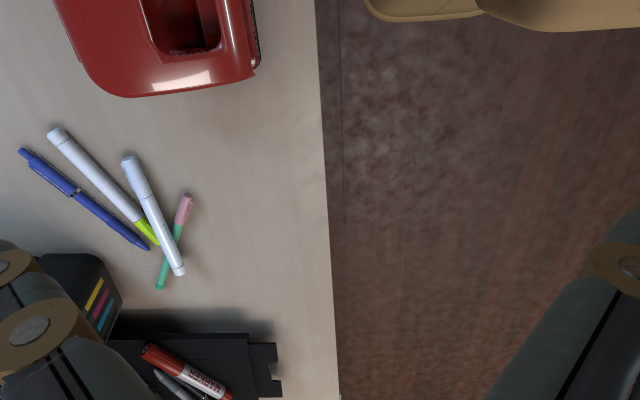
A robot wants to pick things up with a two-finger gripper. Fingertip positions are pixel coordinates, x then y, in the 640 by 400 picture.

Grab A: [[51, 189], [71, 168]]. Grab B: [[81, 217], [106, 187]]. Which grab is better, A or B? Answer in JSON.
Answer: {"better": "A", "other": "blocked"}

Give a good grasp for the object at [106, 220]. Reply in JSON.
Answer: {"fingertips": [[81, 210], [103, 194]]}

